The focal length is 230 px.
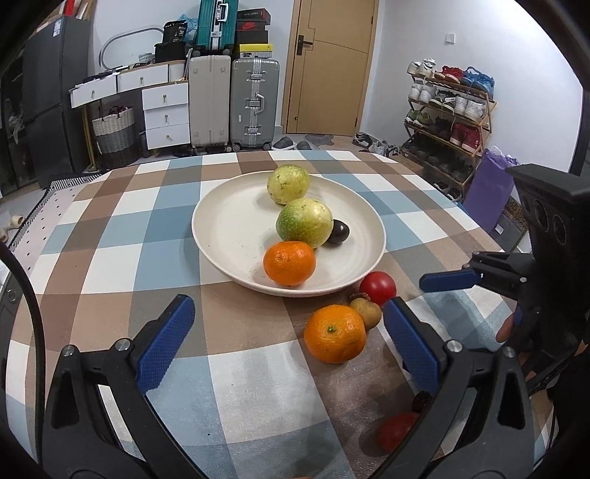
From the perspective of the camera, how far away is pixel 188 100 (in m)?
1.438

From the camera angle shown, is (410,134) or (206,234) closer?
(206,234)

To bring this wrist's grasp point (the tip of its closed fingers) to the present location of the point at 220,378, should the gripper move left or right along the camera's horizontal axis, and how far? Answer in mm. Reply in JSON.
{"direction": "left", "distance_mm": 51}

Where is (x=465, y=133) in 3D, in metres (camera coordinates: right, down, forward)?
(1.272, -0.713, 1.151)

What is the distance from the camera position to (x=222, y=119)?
1.629 metres

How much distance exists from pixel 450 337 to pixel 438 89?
199.1 cm

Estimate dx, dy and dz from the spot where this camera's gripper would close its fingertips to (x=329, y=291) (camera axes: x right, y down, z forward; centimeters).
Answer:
(3.3, 1.5, 5.1)

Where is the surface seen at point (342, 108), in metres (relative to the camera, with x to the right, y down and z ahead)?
(0.638, -1.471, 2.377)

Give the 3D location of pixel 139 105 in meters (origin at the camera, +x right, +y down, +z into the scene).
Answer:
(-1.297, -1.100, 1.428)

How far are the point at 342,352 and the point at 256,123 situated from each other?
1861 millimetres

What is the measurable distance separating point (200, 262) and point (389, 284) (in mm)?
189

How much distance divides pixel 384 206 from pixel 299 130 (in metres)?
2.351

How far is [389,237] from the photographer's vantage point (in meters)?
0.296

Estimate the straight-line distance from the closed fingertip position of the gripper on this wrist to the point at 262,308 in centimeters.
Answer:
7.6

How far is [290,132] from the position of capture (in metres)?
2.413

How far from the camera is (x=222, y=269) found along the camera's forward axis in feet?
0.596

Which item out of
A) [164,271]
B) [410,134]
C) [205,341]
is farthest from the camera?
[410,134]

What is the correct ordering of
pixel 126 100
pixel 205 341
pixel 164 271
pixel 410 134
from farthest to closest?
pixel 410 134
pixel 126 100
pixel 164 271
pixel 205 341

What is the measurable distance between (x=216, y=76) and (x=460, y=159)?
2.016m

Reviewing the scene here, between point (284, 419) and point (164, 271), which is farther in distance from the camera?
point (164, 271)

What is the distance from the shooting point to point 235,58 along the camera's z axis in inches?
56.53

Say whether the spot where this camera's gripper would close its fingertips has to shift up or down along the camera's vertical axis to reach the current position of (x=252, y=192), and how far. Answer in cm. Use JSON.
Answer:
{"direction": "up", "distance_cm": 9.3}

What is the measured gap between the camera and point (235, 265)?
22.5cm

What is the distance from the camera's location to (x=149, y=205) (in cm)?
29.6

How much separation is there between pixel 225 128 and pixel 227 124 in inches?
1.69

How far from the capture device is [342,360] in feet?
0.459
